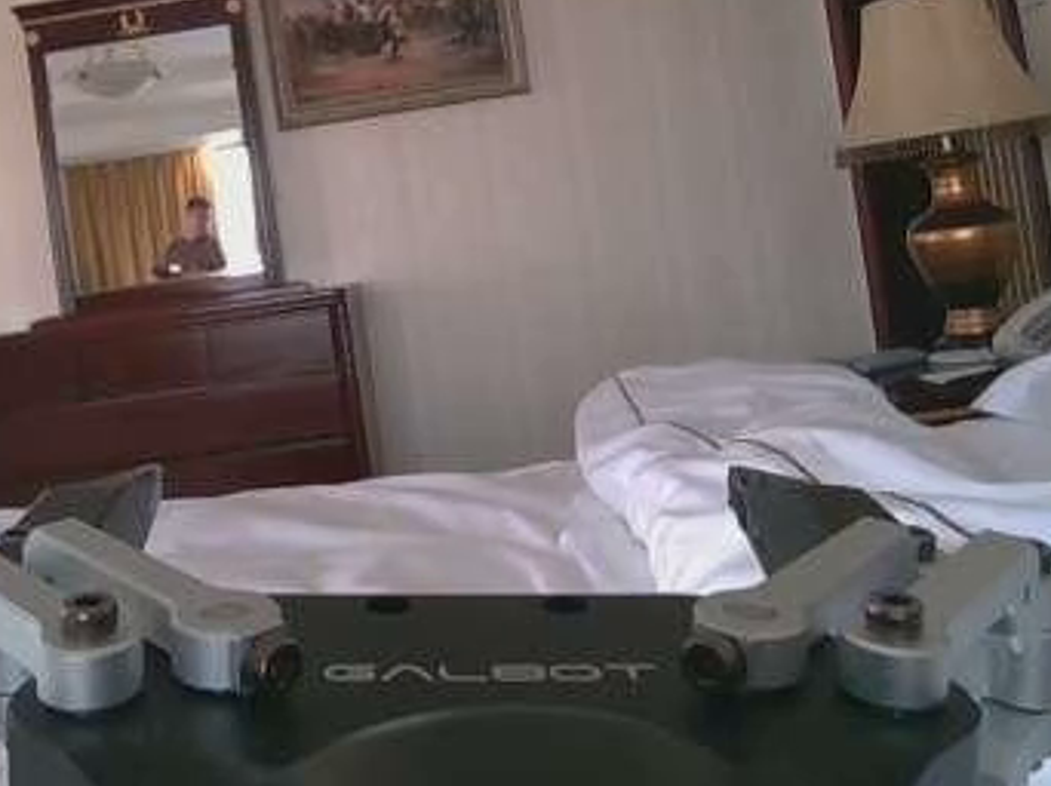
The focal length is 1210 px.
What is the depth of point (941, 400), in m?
1.915
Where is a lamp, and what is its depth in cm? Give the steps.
Location: (938, 84)
Edges: (876, 0), (1014, 257)
Apparent span = sqrt((1014 - 876)**2 + (257 - 0)**2) = 292 px
Physical span ~ 57.3 cm
Distance from the camera = focal length * physical span / apparent span = 1210 * 57.3 / 292 = 237.4 cm
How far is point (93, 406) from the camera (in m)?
3.285
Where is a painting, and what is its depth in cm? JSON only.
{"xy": [391, 13], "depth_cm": 372.1}
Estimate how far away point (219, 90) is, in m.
3.710
